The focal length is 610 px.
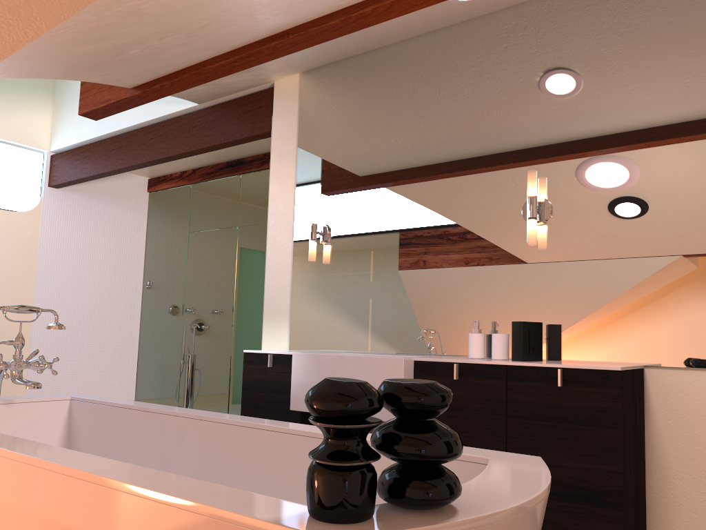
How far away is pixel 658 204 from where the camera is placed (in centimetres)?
242

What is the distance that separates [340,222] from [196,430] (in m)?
1.63

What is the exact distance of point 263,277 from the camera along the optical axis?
5.16 m

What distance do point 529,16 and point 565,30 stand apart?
208 millimetres

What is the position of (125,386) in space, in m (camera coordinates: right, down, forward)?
(-2.24, 0.95, 5.99)

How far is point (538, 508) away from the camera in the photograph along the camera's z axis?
1110mm

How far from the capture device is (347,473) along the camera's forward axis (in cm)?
89

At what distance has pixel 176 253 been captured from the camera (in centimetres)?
590

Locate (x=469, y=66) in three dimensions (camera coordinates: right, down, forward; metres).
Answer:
(0.58, -1.10, 3.02)

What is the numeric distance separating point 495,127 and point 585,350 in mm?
1120

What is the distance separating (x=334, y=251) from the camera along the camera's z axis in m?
3.37

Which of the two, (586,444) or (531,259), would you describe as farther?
(531,259)

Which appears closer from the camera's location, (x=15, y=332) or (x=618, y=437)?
(x=618, y=437)

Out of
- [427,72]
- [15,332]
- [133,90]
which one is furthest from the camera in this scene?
[15,332]

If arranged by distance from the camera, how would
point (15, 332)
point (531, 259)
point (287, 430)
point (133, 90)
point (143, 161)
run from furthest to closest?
point (15, 332), point (143, 161), point (133, 90), point (531, 259), point (287, 430)

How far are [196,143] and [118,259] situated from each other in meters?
2.21

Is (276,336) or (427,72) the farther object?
(276,336)

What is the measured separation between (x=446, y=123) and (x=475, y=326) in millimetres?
1047

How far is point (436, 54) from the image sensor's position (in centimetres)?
315

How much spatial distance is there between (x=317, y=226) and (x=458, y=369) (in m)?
1.35

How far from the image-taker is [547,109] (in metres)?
2.75

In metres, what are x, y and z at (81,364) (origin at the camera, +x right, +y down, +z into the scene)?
(-2.51, 0.69, 5.63)

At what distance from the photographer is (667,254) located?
2.38 metres
